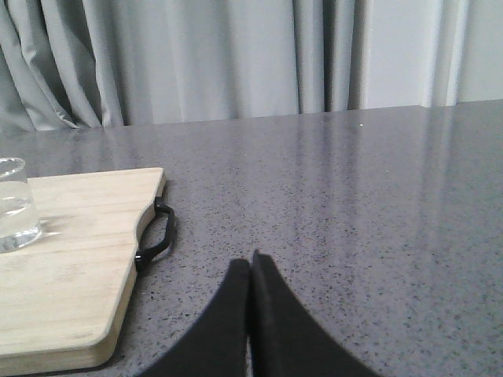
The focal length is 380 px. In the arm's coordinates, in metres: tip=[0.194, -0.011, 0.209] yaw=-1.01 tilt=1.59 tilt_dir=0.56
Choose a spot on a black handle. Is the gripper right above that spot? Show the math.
Black handle: at (167, 236)
Where the gripper would land: below the picture
Error right in the picture ≈ -0.077 m
Error up in the picture ≈ 0.182 m
Picture right, in the arm's axes = (cos(yaw), sin(yaw)) = (cos(-1.01), sin(-1.01)) = (0.532, -0.847)
Picture up, in the arm's axes = (-sin(yaw), cos(yaw)) = (0.847, 0.532)
Move = error right × picture right + error up × picture up = -0.077 × (0.532, -0.847) + 0.182 × (0.847, 0.532) = (0.113, 0.162) m
Target = tip + move = (0.194, -0.011) + (0.113, 0.162) = (0.307, 0.151) m
Length of the move = √(0.113² + 0.162²) = 0.198 m
Lined up (within 0.02 m)? 0.198 ≥ 0.02, so no
